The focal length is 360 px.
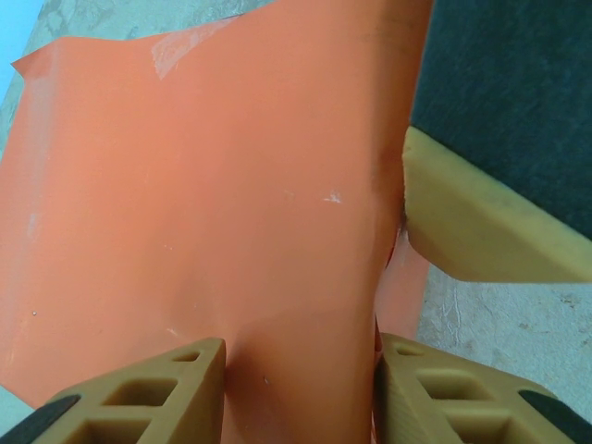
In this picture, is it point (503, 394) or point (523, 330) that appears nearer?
point (503, 394)

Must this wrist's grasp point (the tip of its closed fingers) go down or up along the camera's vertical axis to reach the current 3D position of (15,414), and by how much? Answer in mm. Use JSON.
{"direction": "down", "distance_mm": 102}

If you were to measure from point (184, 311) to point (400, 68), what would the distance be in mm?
84

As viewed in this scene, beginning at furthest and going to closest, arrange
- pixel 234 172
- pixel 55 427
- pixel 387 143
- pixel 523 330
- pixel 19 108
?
pixel 19 108 > pixel 523 330 > pixel 234 172 > pixel 387 143 > pixel 55 427

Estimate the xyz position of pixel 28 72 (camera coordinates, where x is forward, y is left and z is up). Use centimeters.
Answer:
(17.5, 13.0, 7.2)

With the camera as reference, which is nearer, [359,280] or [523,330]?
[359,280]

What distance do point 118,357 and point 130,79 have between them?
0.328 feet

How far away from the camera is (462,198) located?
5.6 centimetres

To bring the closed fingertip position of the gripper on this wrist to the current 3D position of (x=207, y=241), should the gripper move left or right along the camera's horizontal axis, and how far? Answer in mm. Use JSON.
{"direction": "left", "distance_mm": 25}

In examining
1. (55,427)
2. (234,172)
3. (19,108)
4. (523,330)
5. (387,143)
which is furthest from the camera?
(19,108)

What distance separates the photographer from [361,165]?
0.08 metres

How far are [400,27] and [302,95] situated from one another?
1.08 inches

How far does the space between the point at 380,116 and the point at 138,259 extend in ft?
0.28

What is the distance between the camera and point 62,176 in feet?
0.47

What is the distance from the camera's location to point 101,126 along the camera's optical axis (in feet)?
0.45

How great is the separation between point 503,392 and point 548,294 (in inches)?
3.00

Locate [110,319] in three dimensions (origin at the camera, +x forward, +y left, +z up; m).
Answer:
(0.117, 0.059, -0.033)

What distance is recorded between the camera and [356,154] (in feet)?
0.26

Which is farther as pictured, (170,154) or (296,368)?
(170,154)

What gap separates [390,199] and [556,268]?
0.106 ft

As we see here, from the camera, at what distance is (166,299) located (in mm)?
107

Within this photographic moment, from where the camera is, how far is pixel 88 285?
0.411 ft

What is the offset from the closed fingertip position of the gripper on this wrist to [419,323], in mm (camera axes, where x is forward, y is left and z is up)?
(43, -48, -5)

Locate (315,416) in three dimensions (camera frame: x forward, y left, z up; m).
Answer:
(0.075, -0.005, -0.041)

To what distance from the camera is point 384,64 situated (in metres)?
0.08

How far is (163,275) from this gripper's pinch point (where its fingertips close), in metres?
0.05

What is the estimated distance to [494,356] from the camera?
0.406 feet
